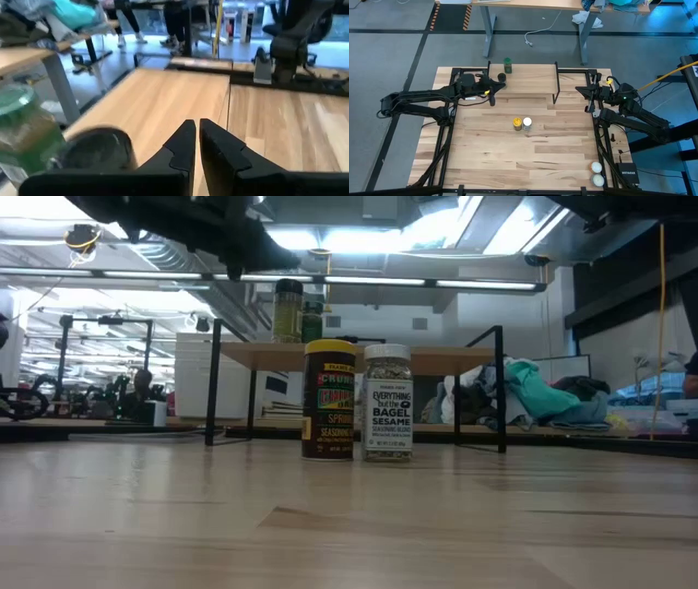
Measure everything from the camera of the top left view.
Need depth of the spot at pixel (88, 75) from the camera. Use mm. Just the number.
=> 2758
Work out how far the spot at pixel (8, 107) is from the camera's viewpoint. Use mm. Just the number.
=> 156
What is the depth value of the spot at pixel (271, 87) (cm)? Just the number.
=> 64.8
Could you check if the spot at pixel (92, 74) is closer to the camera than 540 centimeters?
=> Yes.
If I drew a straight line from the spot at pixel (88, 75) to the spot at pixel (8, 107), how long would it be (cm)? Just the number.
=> 280.5
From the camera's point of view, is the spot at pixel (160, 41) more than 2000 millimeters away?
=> Yes.
